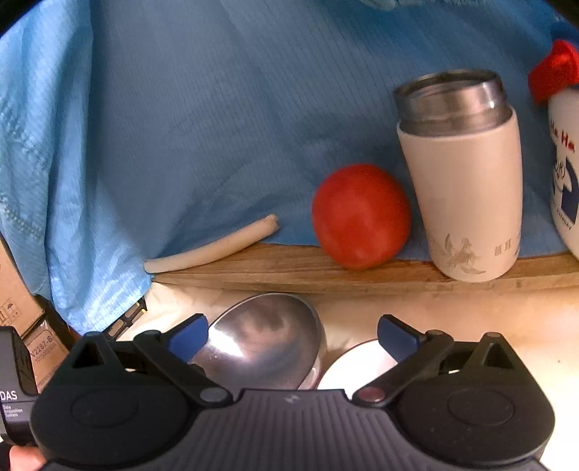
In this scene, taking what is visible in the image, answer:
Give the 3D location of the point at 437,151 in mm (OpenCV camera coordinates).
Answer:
(63, -43, 99)

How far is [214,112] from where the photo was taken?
228 mm

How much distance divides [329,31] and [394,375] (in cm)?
16.7

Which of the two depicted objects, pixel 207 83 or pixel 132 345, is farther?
pixel 207 83

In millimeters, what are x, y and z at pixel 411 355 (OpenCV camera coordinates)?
(37, 33, 73)

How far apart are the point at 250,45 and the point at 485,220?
18.3 centimetres

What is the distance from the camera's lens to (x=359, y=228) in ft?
0.535

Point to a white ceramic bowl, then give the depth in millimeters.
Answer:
[358, 366], 173 millimeters

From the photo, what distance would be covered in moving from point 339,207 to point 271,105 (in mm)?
103

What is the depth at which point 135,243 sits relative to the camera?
359 millimetres

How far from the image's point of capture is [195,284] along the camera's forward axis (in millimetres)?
324

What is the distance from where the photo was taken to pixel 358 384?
0.172 metres

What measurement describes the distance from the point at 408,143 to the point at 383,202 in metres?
0.048

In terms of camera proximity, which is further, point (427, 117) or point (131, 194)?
point (131, 194)

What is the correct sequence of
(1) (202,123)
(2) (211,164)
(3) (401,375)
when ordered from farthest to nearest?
(2) (211,164) → (1) (202,123) → (3) (401,375)

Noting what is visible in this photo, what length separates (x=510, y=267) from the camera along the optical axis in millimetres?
122

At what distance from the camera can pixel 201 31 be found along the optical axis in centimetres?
16.9

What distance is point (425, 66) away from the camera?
0.112 meters
